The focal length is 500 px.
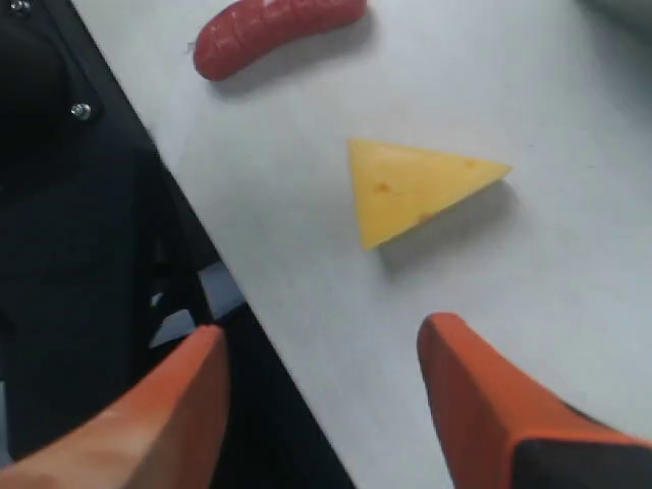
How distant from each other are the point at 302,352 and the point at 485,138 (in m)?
0.139

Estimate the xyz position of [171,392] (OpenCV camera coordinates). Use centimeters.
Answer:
(-2.6, 2.9, 8.5)

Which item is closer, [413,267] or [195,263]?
[413,267]

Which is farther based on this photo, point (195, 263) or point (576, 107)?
point (195, 263)

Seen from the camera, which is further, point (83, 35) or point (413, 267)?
point (83, 35)

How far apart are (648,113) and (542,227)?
0.068m

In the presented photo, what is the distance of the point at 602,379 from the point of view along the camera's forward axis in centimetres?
22.2

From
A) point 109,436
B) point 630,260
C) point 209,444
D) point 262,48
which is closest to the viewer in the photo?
point 109,436

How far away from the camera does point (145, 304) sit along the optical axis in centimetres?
26.6

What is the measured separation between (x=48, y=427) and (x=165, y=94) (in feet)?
0.609

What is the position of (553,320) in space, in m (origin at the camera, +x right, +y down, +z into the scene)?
(0.103, 0.044, 0.228)

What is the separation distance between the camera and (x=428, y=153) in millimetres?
214

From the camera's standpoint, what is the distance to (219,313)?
10.97 inches

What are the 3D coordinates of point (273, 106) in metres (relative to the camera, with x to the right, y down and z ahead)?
(-0.027, -0.062, 0.267)

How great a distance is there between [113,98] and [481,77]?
0.191 meters

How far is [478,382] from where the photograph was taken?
3.38 inches

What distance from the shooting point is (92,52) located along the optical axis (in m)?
0.282

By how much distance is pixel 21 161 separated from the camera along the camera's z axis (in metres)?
0.266

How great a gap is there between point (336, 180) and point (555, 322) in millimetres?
121

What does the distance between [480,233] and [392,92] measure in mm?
82

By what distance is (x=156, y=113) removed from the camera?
28.3 centimetres

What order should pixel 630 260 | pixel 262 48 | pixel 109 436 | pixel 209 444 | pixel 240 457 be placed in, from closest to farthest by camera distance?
pixel 109 436, pixel 209 444, pixel 630 260, pixel 262 48, pixel 240 457

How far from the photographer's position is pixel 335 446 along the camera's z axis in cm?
24.5
